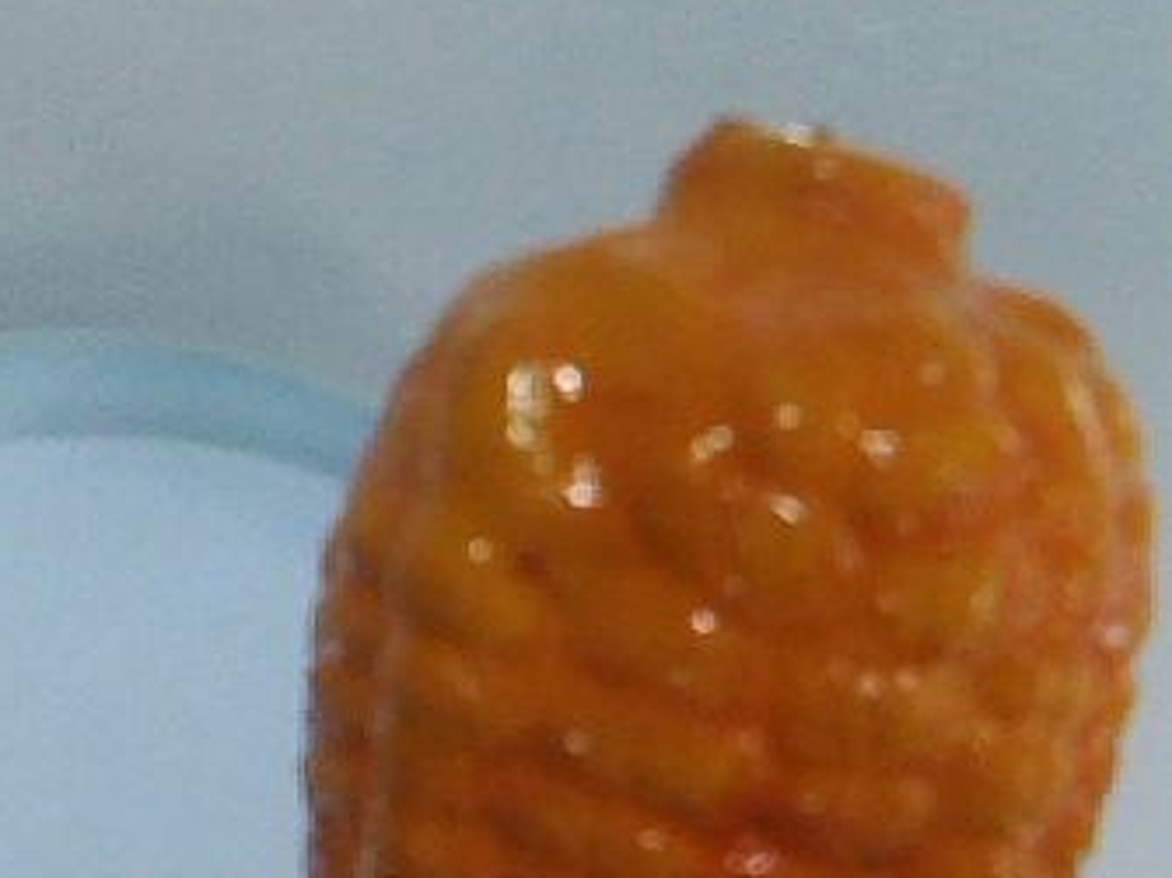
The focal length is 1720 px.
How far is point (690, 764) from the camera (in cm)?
7.8
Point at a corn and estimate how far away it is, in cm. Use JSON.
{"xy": [729, 624], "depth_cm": 7.7}
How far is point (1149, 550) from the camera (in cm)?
22.7
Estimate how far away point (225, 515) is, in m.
0.238
